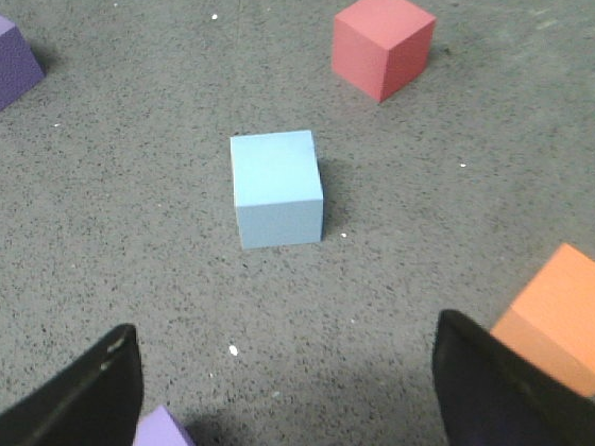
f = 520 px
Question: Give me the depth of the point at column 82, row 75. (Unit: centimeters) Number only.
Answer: 49.0

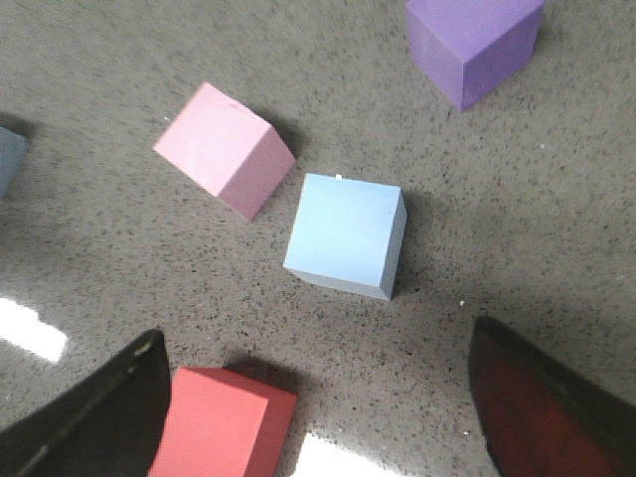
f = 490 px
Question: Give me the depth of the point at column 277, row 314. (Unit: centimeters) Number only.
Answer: 34.3

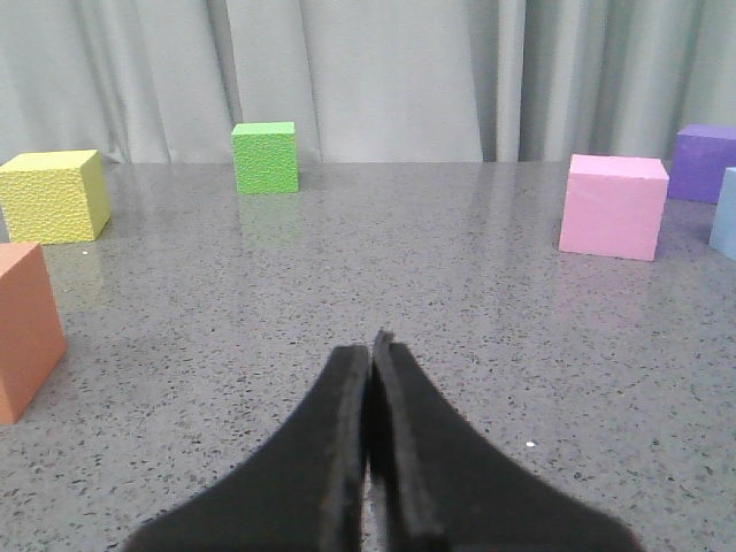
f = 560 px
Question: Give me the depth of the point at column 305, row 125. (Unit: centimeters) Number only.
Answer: 67.4

